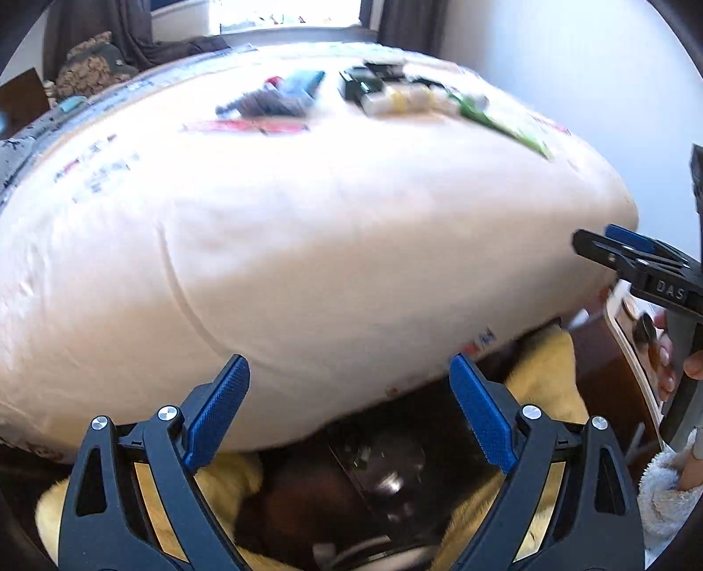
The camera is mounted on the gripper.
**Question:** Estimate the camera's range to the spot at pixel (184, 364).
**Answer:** Depth: 4.5 in.

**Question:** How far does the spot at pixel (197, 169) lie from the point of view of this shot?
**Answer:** I'd estimate 5.9 in.

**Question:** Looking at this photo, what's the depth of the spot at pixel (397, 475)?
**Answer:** The depth is 15.9 in.

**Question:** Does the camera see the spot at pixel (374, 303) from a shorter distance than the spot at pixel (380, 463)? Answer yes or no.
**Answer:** Yes

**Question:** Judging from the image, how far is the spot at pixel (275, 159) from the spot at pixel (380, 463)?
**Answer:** I'd say 19.3 in.

